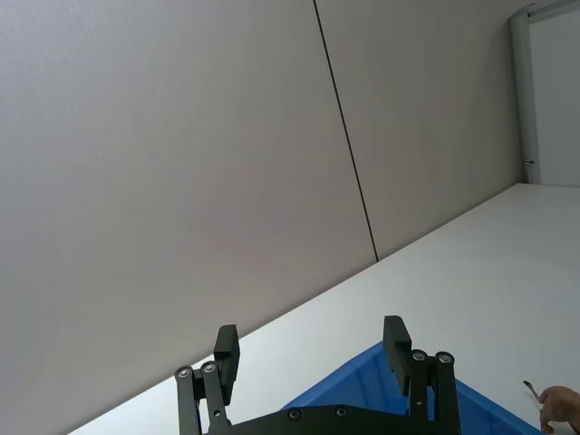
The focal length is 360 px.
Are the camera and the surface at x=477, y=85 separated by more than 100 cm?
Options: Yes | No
No
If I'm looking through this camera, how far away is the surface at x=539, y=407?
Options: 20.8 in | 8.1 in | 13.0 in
13.0 in
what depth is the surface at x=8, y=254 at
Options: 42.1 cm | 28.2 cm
42.1 cm
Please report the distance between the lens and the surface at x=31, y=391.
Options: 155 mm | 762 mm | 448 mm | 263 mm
448 mm
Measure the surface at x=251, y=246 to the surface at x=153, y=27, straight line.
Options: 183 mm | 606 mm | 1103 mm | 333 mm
333 mm
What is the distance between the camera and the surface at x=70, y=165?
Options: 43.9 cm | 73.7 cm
43.9 cm
